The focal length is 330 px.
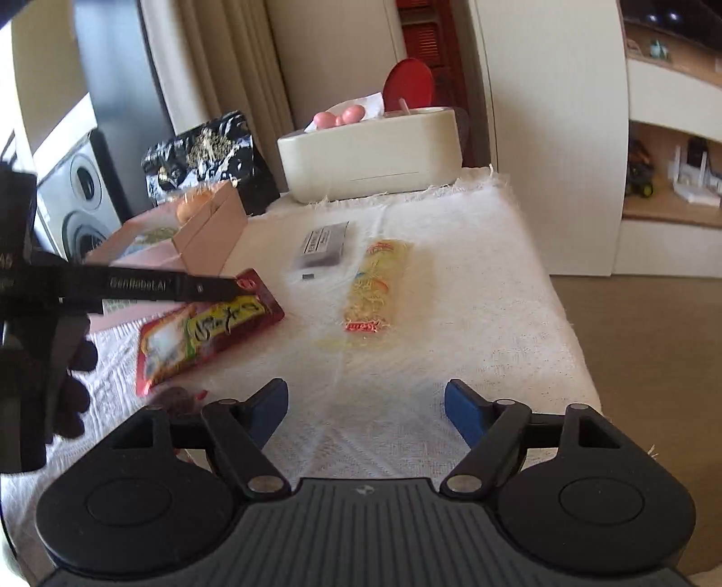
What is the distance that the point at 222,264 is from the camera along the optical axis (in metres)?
0.34

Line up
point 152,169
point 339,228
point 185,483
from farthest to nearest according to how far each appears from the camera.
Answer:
point 152,169 → point 339,228 → point 185,483

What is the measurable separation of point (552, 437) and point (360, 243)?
0.870ft

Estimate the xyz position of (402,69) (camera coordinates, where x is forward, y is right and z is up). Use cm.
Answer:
(60.0, 8.2, 51.0)

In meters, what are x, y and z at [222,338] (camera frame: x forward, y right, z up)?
(0.208, -0.094, -0.023)

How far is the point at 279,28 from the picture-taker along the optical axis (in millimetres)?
621

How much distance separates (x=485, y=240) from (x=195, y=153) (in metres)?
0.44

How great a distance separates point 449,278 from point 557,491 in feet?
0.67

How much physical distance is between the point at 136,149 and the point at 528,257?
82.7 cm

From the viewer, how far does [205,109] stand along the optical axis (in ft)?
1.56

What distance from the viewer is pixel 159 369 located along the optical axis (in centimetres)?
20.0

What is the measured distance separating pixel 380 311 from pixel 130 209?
909mm

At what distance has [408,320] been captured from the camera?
21.4 cm

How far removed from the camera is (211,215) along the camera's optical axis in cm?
33.2

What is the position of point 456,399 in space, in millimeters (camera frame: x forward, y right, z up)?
(119, 34, -35)

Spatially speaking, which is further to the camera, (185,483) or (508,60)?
(508,60)

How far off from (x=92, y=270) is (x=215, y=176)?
389 millimetres

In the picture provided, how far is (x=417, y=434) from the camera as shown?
0.15 metres

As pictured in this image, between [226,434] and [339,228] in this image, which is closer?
[226,434]

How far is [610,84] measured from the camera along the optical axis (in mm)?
592

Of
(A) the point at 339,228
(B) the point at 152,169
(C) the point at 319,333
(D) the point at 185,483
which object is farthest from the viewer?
(B) the point at 152,169

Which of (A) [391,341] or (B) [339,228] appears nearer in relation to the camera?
(A) [391,341]

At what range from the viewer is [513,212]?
313mm
